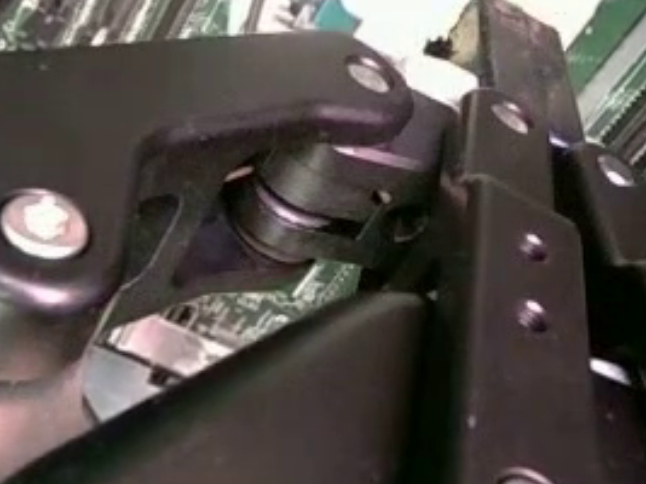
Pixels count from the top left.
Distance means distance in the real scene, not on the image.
From the spot at 385,415, how far is the spot at 373,388? about 0.1 inches
i need the depth for the spot at 552,117 about 5.3 inches
Estimate how far from the lens the spot at 373,388 is. about 3.2 inches
In this photo, does the spot at 400,3 lie less than 9 inches from the point the shot was taken from? Write 1 for yes and 0 for no. 1
How far does the spot at 572,448 lie from the point of view of this shot? about 2.9 inches
I need to know: is the spot at 66,439 over 6 inches from the camera? Write 1 for yes and 0 for no. 0
What's the camera depth reading for the spot at 434,1? about 7.0 inches
Estimate the camera's range to the spot at 385,415. about 3.1 inches
